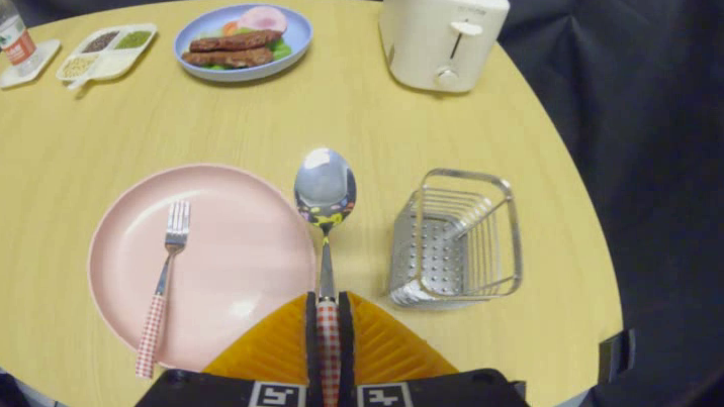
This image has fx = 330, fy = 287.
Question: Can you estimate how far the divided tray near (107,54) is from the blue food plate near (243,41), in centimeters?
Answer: roughly 24.2 centimeters

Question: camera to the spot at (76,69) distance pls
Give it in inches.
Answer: Roughly 12.1 inches.

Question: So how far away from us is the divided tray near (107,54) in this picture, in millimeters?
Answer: It's 333 millimeters away.

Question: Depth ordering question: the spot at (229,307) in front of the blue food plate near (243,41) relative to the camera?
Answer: yes

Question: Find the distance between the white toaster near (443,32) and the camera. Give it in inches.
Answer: Roughly 12.2 inches.

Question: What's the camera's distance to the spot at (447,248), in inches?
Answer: About 11.5 inches from the camera.

